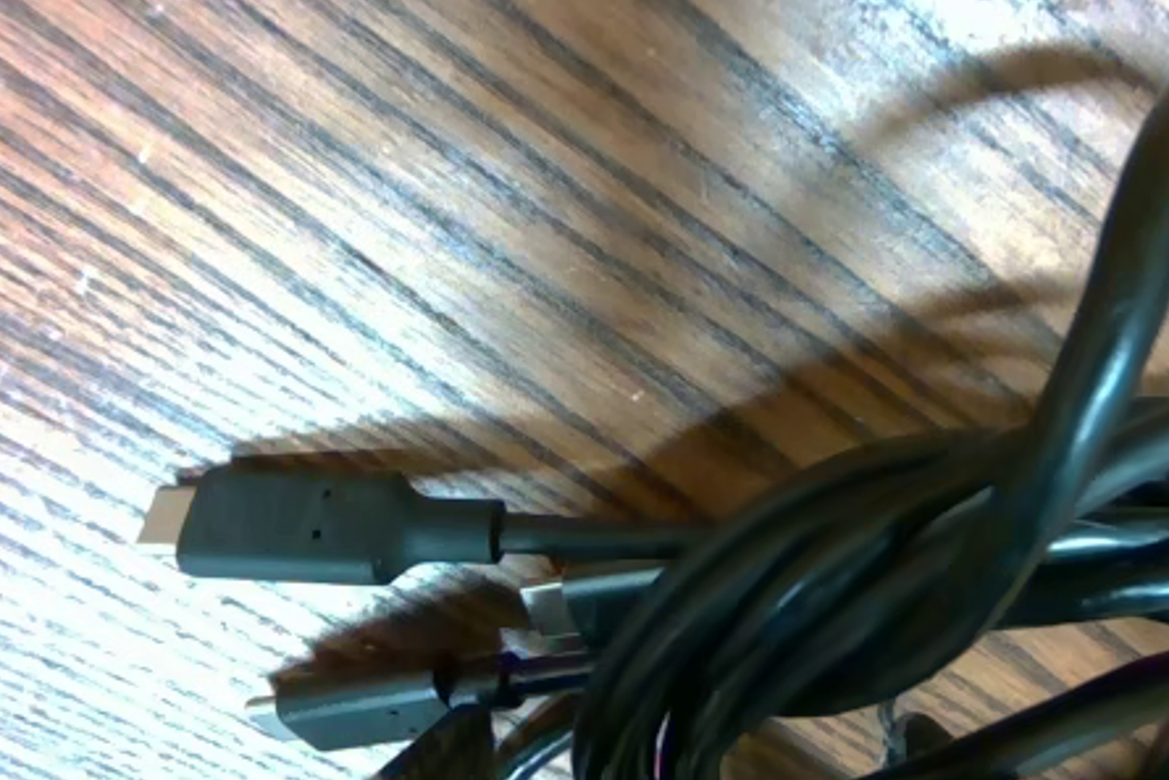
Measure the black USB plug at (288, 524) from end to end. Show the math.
Actual span ≈ 4.1 cm
Endpoints: (149, 517), (498, 537)
Span in pixels = √((498 - 149)² + (537 - 517)²) = 350 px
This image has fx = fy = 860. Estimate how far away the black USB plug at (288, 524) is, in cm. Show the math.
Depth = focal length · actual span / span in pixels = 860 · 4.1 / 350 = 10.1 cm
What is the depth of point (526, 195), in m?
0.089
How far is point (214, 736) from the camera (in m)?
0.111
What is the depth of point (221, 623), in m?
0.105
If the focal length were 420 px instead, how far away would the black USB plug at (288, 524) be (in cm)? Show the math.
Depth = focal length · actual span / span in pixels = 420 · 4.1 / 350 = 4.9 cm
